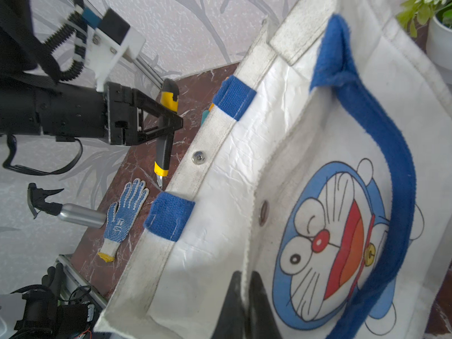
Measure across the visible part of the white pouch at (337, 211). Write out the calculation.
Real span ≈ 31.7 cm
Edge pixels: (192, 143), (448, 263)
Span in the image = sqrt((448 - 192)^2 + (263 - 143)^2) = 283 px
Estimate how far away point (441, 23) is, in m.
0.236
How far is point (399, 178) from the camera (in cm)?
15.7
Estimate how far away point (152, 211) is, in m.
0.187
